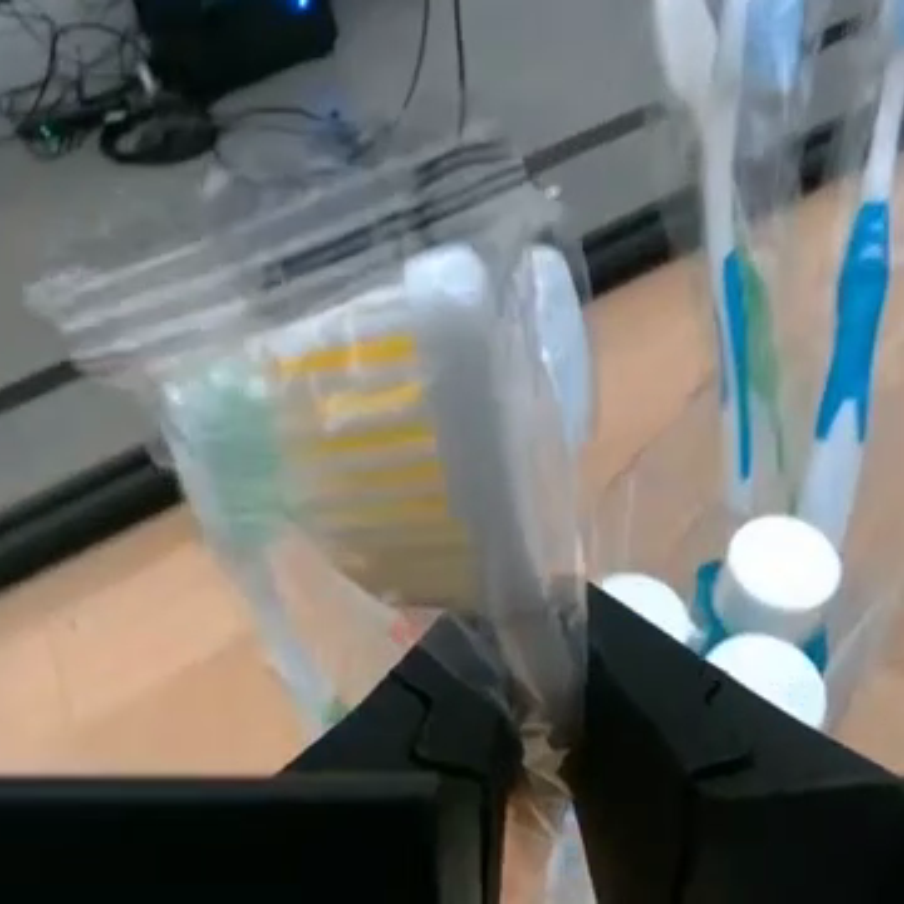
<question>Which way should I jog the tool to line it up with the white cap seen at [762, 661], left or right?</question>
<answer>right</answer>
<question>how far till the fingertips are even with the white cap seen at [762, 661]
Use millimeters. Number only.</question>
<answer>33</answer>
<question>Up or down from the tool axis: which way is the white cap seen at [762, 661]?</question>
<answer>down</answer>
